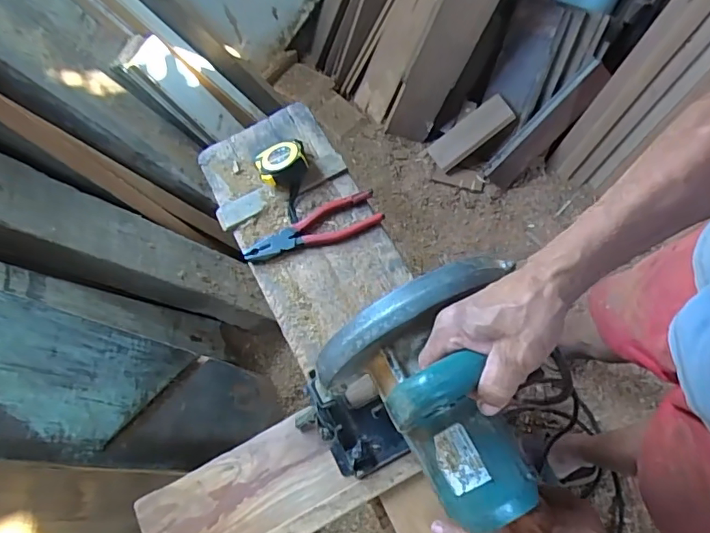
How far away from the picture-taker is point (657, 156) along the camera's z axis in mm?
391

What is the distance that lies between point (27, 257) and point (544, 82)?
3.781 ft

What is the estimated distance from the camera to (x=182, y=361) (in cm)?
84.0

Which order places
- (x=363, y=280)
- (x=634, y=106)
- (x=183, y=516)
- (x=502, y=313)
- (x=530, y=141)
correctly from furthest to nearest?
(x=530, y=141), (x=634, y=106), (x=363, y=280), (x=183, y=516), (x=502, y=313)

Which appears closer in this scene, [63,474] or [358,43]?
[63,474]

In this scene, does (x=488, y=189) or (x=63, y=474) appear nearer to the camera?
(x=63, y=474)

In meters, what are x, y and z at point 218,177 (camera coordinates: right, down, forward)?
(-0.199, -0.130, 0.748)

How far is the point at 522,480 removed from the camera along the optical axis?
439 mm

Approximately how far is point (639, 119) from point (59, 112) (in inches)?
46.78

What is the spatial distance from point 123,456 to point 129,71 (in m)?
0.672

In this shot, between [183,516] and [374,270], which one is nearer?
[183,516]

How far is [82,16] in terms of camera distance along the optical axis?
91.5 centimetres

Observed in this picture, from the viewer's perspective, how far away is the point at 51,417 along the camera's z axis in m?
0.615

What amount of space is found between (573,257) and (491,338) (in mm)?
85

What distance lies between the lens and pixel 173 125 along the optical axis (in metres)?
1.033

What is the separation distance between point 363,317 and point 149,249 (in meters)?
0.590

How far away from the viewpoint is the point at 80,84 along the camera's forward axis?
2.838 feet

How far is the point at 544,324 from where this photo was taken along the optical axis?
0.371 meters

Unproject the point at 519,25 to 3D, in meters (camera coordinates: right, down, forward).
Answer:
(0.395, -0.579, 1.233)

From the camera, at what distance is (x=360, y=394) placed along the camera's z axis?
0.586m

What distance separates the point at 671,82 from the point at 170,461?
4.011ft

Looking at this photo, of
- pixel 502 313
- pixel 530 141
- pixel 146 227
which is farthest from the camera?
pixel 530 141

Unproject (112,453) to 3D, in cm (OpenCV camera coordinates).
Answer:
(-33.1, 25.5, 70.2)
